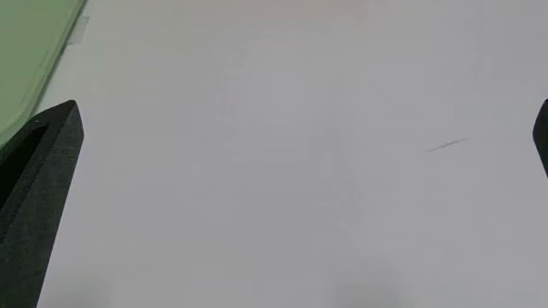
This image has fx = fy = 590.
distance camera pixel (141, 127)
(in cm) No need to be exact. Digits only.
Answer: 28
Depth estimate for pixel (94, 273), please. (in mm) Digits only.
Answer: 217
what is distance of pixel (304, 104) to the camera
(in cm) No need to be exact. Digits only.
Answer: 29
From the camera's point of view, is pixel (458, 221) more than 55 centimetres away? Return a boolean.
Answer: false
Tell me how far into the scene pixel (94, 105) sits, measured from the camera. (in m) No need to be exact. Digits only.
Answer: 0.29
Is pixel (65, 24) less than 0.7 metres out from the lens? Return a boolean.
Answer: true
